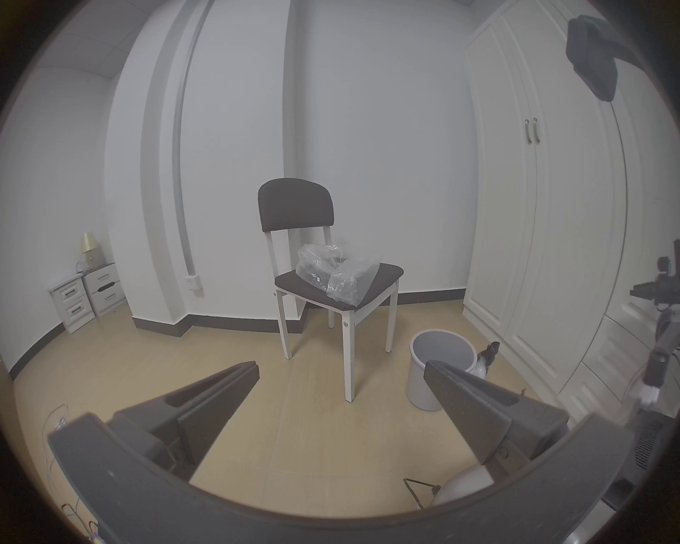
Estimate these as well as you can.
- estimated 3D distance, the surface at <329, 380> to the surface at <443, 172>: 134.4 cm
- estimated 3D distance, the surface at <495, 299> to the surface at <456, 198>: 69.4 cm
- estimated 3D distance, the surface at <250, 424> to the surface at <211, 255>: 84.1 cm
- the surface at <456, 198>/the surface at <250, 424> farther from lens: The surface at <456, 198>
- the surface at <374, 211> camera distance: 108.7 cm
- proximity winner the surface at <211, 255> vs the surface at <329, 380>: The surface at <329, 380>
